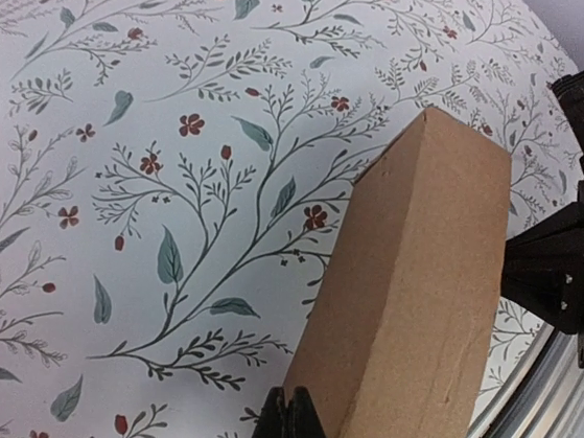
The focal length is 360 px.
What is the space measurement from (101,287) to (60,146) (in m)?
0.093

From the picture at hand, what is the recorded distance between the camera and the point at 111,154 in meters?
0.194

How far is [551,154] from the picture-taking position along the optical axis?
29.8 cm

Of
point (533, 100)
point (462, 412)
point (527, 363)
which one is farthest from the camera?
point (533, 100)

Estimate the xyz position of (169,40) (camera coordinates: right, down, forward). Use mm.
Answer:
(-88, -129, 225)

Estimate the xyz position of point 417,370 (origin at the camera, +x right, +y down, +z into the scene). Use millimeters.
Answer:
(43, 52, 110)

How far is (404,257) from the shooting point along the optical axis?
119mm

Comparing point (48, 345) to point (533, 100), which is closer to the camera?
point (48, 345)

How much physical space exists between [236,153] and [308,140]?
48 millimetres

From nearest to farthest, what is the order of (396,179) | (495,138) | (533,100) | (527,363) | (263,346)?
1. (396,179)
2. (263,346)
3. (527,363)
4. (495,138)
5. (533,100)

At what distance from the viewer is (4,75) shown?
0.613 ft

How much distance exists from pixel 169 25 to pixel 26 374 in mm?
252

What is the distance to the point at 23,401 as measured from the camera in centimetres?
14.2

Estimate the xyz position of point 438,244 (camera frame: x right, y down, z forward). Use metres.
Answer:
(0.054, 0.009, 0.123)

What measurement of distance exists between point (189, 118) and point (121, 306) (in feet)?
0.395

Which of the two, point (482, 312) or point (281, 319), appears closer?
point (482, 312)

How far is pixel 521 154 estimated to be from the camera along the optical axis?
283 mm

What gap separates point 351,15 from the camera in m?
0.275

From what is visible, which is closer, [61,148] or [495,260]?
[495,260]

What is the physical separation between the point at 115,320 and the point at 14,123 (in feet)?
0.488

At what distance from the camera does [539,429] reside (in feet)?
0.693

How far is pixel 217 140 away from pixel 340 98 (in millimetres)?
94

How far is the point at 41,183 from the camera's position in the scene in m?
0.178
